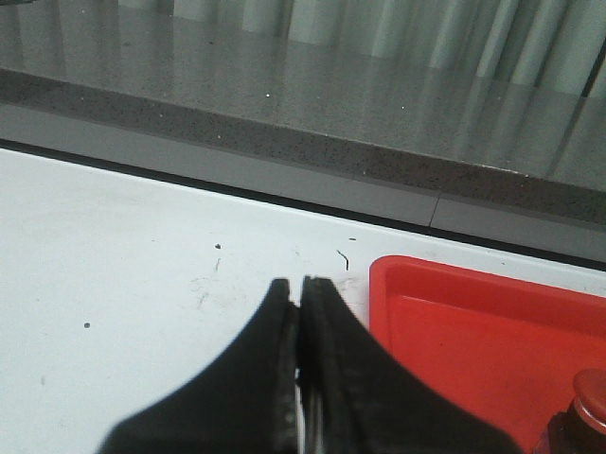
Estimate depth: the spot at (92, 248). 41.7 centimeters.
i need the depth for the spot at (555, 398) 34.4 centimeters.
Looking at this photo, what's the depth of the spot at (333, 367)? 7.9 centimeters.
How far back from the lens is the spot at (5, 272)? 37.0 centimeters.
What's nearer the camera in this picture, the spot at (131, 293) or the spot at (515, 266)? The spot at (131, 293).
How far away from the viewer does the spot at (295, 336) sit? 10.4 centimeters.
